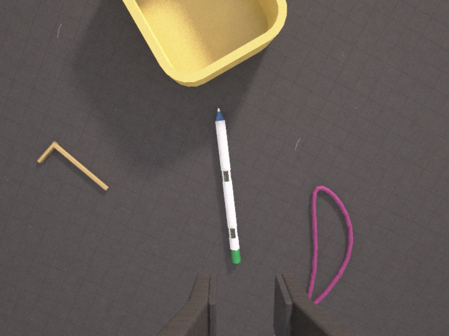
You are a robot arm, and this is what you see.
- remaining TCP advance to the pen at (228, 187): 163mm
